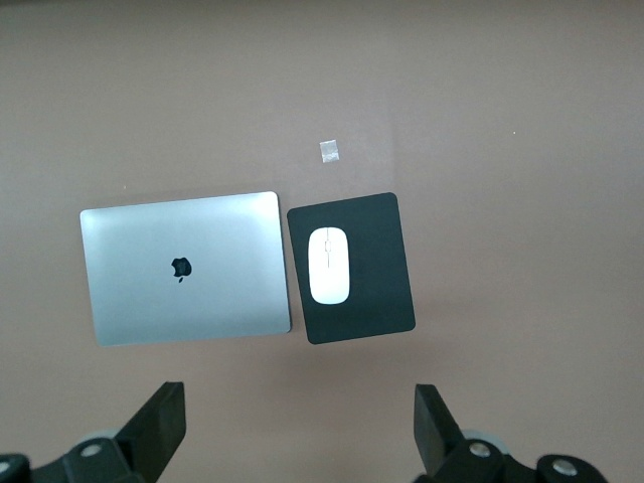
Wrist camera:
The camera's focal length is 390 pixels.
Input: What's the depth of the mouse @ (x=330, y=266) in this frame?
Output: 22.3 in
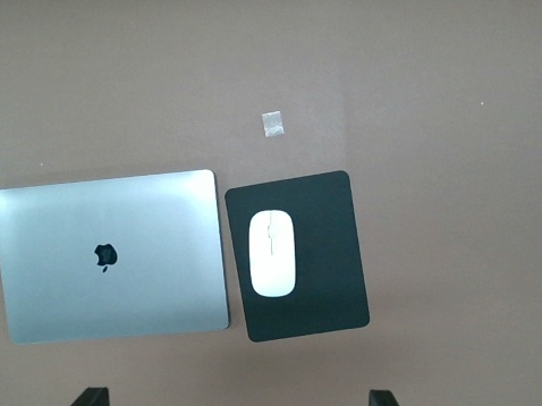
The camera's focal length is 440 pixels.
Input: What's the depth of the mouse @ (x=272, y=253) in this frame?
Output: 22.2 in
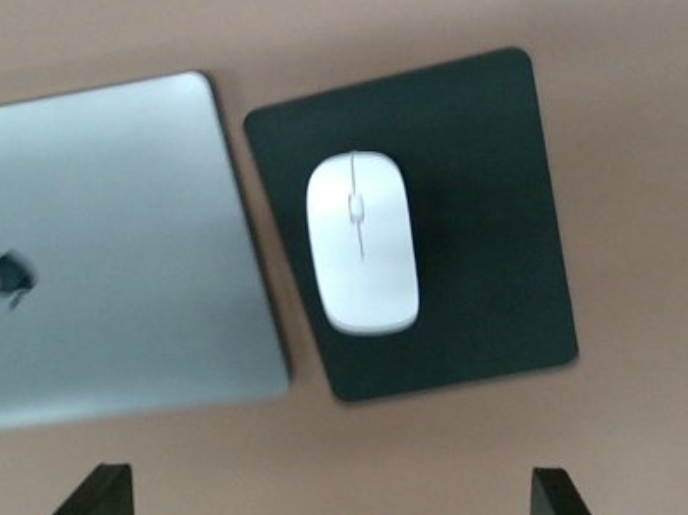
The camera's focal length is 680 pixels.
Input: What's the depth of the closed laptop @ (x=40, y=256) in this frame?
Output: 16.3 in
